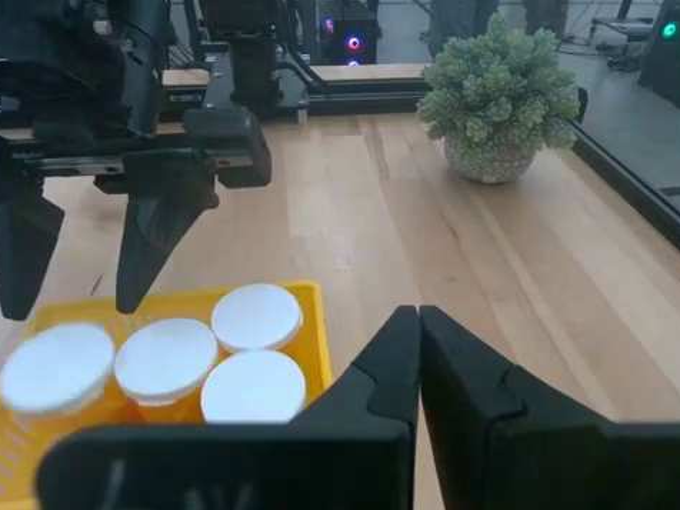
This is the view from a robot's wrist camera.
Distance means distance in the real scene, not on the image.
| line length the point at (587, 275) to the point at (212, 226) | 31.4 centimeters. |
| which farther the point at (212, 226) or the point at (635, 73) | The point at (635, 73). |
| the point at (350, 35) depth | 239.8 centimeters. |
